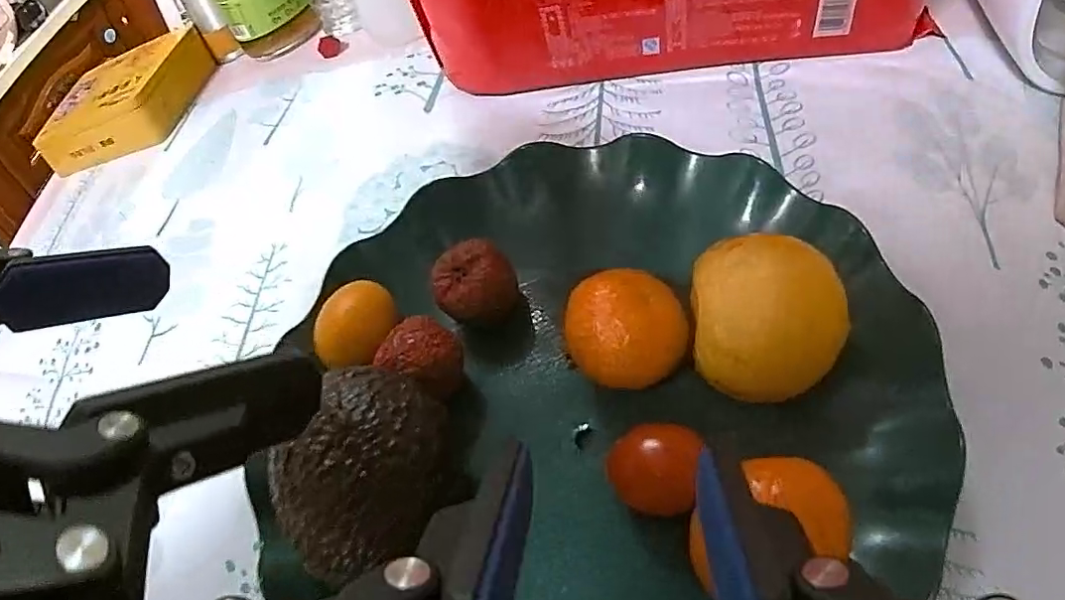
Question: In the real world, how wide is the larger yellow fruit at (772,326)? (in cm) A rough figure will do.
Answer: That'd be about 5 centimetres.

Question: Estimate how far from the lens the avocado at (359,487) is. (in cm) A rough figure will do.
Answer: 15 centimetres from the camera.

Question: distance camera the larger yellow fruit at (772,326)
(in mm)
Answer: Looks like 171 millimetres.

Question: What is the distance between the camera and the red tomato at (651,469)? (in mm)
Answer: That's 169 millimetres.

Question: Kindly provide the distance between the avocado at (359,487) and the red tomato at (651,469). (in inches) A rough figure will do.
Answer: Roughly 3 inches.

